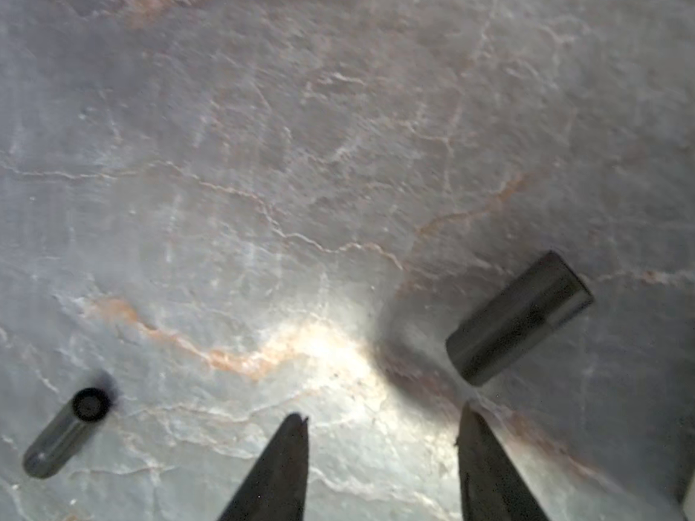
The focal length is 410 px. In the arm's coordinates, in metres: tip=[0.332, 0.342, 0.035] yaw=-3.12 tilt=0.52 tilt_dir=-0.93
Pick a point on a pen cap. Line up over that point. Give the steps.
Pen cap: pixel (518, 316)
Spot straight below the gripper: (400, 391)
Offset right in the picture ≈ 0.031 m
Offset up in the picture ≈ 0.025 m
Picture right, in the arm's axes = (cos(yaw), sin(yaw)) = (cos(-3.12), sin(-3.12)) = (-1.000, -0.022)
Picture up, in the arm's axes = (-sin(yaw), cos(yaw)) = (0.022, -1.000)
Move = offset right × picture right + offset up × picture up = 0.031 × (-1.000, -0.022) + 0.025 × (0.022, -1.000) = (-0.030, -0.026) m
Goal = tip + move = (0.332, 0.342) + (-0.030, -0.026) = (0.302, 0.316) m
Length of the move = √((-0.030)² + (-0.026)²) = 0.040 m
Lined up before moving (within 0.02 m)? 0.040 ≥ 0.02, so no
